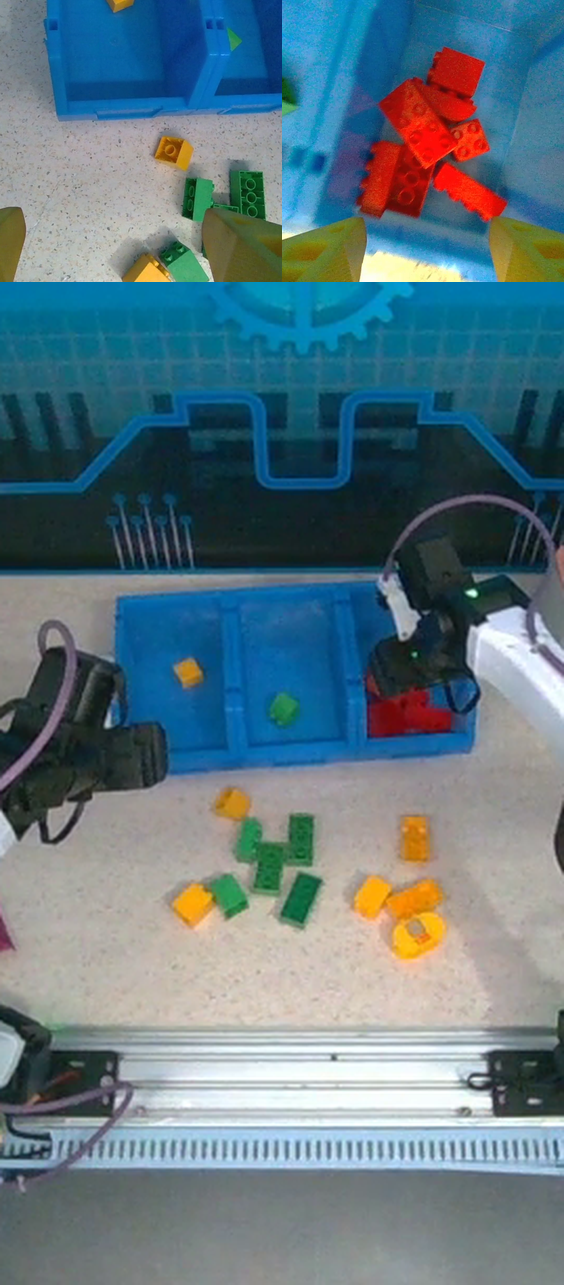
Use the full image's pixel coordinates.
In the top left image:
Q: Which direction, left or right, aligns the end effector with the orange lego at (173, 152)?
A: right
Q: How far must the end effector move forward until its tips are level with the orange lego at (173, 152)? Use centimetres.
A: 18.4 cm
